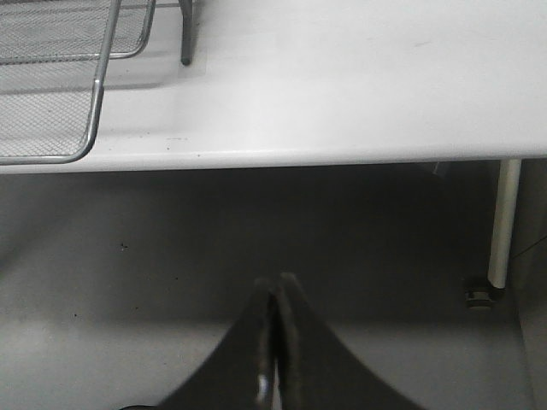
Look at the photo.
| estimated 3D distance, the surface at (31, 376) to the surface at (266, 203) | 73.1 centimeters. |
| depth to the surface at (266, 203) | 115.8 centimeters. |
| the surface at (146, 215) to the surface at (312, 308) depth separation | 109.9 centimeters. |
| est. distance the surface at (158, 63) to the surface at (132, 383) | 85.3 centimeters. |
